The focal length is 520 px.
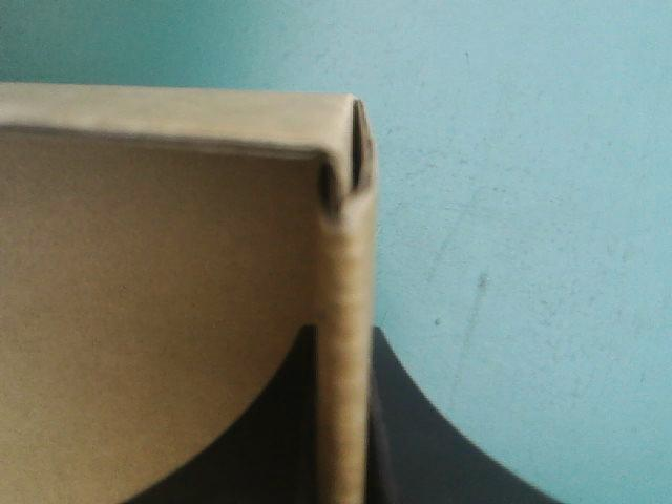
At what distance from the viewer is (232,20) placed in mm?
334

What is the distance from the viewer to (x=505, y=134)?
330 millimetres

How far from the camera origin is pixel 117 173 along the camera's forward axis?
15.2cm

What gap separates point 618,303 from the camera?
32.2 cm

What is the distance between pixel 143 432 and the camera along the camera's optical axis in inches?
6.86

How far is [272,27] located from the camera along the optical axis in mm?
333

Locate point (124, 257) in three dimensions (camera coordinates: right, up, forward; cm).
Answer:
(-6.4, -0.9, 15.9)

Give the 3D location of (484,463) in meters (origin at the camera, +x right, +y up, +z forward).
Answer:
(0.020, -0.031, 0.070)

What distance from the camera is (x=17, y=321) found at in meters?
0.17

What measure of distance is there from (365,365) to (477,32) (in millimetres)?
294

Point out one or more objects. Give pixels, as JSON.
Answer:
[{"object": "wall", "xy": [341, 348]}]

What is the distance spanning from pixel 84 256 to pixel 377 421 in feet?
0.38

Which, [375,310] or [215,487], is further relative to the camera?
[375,310]

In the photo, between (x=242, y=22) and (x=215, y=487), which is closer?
(x=215, y=487)

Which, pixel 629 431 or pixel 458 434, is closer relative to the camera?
pixel 458 434

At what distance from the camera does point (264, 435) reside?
2.98 inches

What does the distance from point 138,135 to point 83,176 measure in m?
0.02

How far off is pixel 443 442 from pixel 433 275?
0.824 ft
